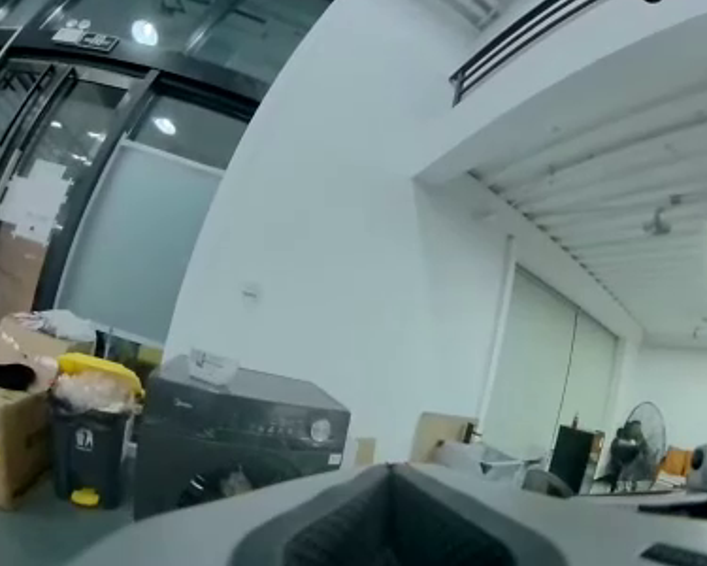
nearer the camera? the point at x=543, y=338 or the point at x=619, y=455
a) the point at x=543, y=338 b) the point at x=619, y=455
-> b) the point at x=619, y=455
How far is the point at x=464, y=395 from where the picture was taken?
a) 0.90 meters b) 1.37 meters c) 0.59 meters d) 2.07 meters
-> d) 2.07 meters
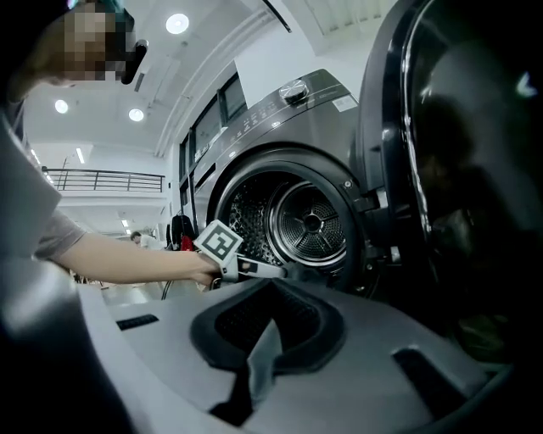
nearer the camera? the point at x=211, y=166 or the point at x=205, y=109
a) the point at x=205, y=109 b) the point at x=211, y=166
-> b) the point at x=211, y=166
How far is the point at x=249, y=179 from where the picture was taken?
a) 0.94 meters b) 0.55 meters c) 0.32 meters
-> c) 0.32 meters
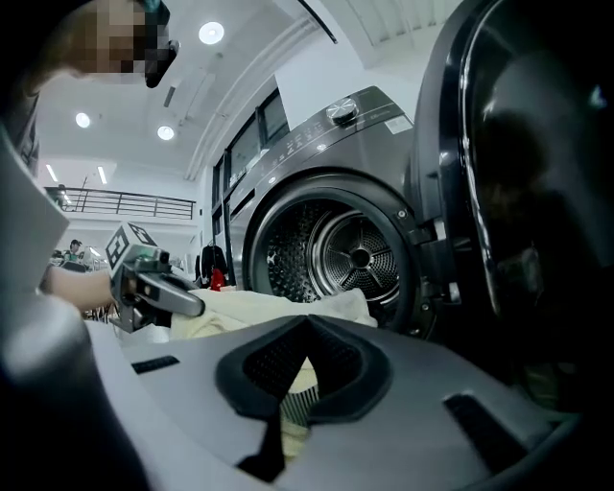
nearer the camera? the point at x=421, y=317 or the point at x=200, y=280
a) the point at x=421, y=317 b) the point at x=200, y=280
-> a) the point at x=421, y=317
How far is the point at x=375, y=253 from where the picture was taken?
a) 1.24 meters b) 0.64 meters
-> b) 0.64 meters
